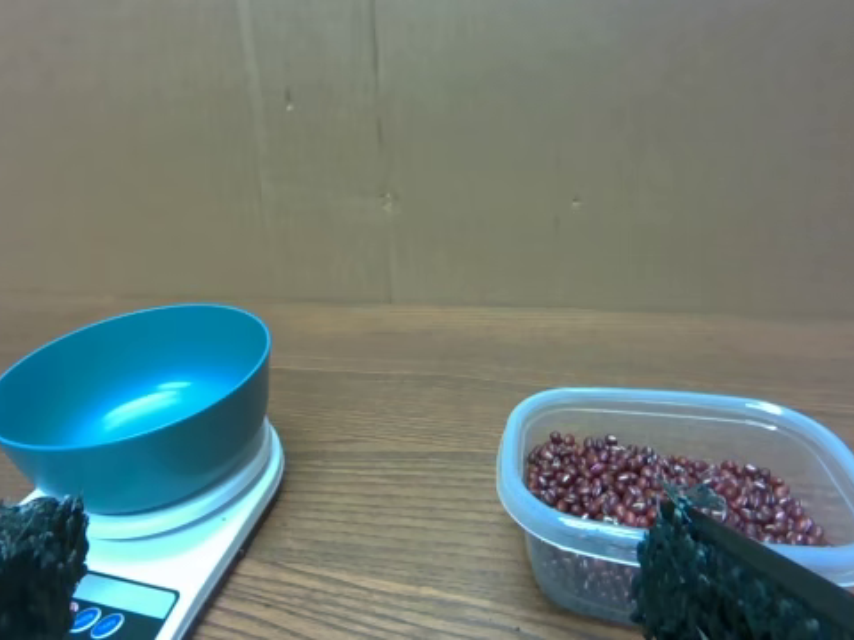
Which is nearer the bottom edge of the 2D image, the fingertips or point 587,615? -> point 587,615
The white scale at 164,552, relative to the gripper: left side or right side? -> left
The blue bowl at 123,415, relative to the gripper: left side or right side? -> left
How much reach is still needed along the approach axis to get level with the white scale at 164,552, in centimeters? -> 16.2 centimeters
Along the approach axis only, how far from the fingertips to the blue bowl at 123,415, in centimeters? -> 27.1 centimeters
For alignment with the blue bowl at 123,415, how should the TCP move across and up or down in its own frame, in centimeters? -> left by 17.7 centimeters, down by 16.2 centimeters
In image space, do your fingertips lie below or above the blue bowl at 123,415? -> below
